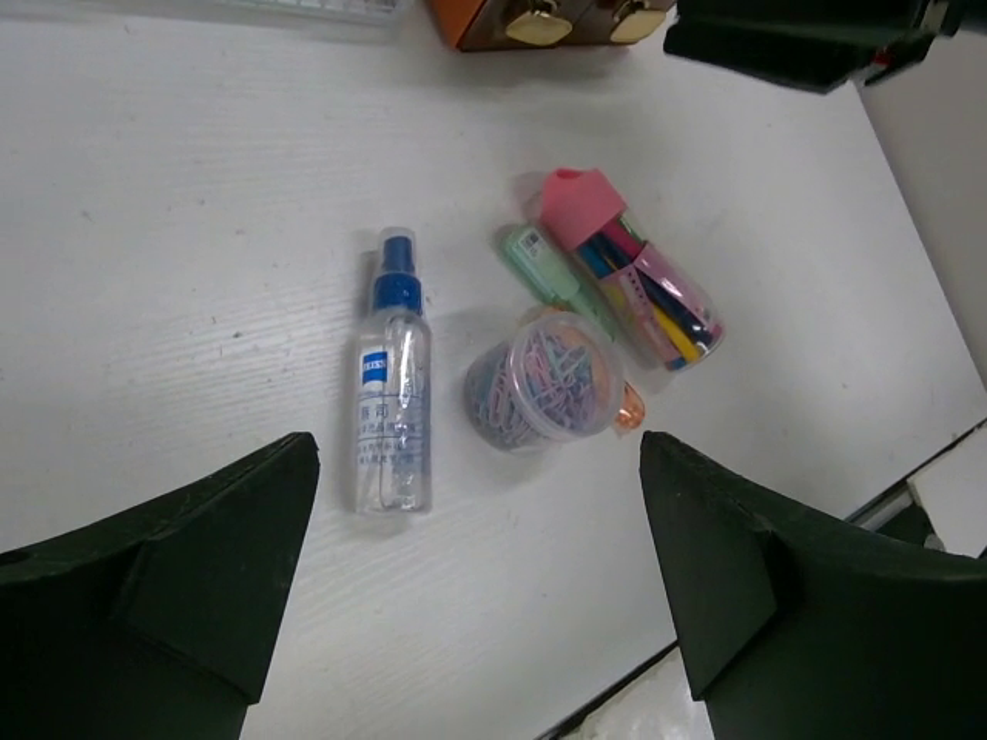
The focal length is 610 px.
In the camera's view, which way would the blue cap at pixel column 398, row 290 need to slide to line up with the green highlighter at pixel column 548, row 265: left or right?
right
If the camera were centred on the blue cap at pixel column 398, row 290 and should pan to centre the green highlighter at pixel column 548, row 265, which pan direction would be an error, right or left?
left
